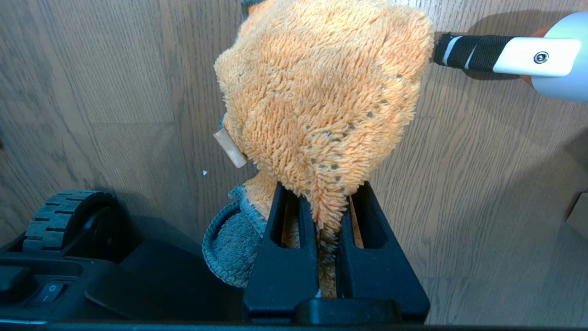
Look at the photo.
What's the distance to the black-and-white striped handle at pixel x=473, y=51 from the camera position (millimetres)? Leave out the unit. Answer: 291
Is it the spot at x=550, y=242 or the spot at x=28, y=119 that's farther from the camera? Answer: spot at x=550, y=242
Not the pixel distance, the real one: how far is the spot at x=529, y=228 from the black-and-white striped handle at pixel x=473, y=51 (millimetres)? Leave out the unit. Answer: 363
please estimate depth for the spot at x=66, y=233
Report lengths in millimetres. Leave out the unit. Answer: 380
